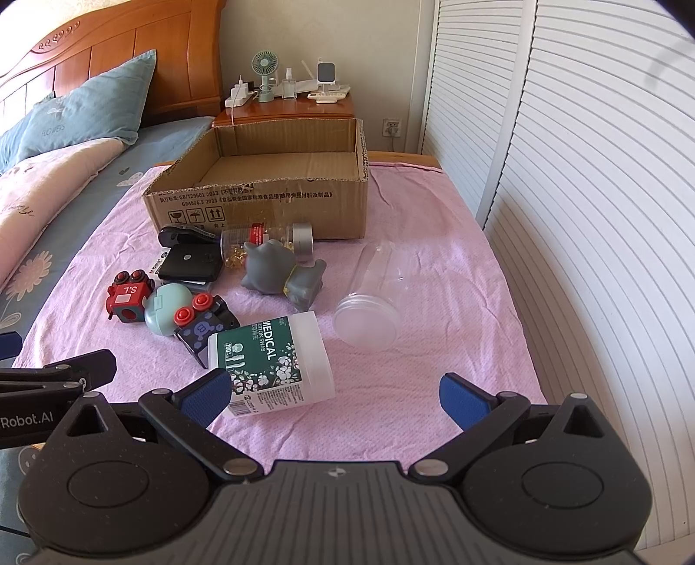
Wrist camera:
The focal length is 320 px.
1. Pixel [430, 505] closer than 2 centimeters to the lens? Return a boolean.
false
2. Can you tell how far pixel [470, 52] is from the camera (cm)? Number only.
69.1
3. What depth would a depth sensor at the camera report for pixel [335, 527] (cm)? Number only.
4.2
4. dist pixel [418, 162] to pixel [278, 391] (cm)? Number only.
47.6
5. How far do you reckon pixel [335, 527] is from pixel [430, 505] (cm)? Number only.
1.7
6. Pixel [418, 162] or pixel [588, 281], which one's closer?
pixel [588, 281]
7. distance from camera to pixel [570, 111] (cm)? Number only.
34.9
